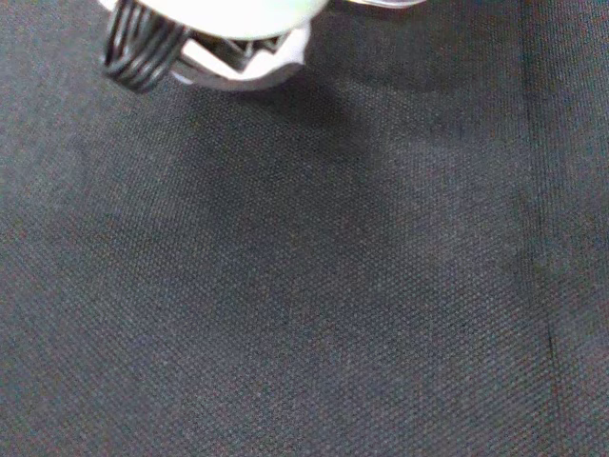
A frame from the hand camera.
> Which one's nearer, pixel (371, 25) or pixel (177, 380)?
pixel (177, 380)
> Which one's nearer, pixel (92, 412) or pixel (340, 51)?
pixel (92, 412)
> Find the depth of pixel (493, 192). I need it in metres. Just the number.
0.111
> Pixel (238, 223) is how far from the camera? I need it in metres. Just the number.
0.108
